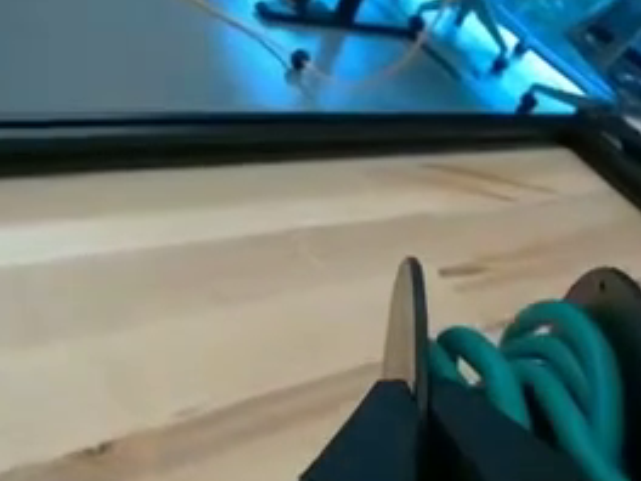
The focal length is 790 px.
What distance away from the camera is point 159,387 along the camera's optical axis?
29.0 cm

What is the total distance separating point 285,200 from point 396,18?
3291mm

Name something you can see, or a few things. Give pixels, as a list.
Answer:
- green cord [552, 392]

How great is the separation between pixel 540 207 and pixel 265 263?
25.3 cm

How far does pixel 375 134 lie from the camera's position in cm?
50.0

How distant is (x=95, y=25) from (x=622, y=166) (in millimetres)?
2033

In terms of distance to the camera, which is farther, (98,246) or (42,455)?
(98,246)

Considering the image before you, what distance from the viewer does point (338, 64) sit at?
2.922 m

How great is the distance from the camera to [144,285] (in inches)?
12.91

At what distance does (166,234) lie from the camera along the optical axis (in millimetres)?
359

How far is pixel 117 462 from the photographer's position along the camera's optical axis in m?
0.258

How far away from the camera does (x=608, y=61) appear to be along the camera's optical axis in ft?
10.311

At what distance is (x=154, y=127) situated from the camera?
391 mm

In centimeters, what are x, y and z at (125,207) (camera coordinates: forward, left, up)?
(36.4, 9.0, 1.5)

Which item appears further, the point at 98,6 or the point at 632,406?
the point at 98,6

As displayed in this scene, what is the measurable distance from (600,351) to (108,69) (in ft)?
7.259

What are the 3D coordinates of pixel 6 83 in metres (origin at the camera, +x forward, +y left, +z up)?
(1.936, 0.766, 0.379)

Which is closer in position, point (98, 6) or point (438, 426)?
point (438, 426)
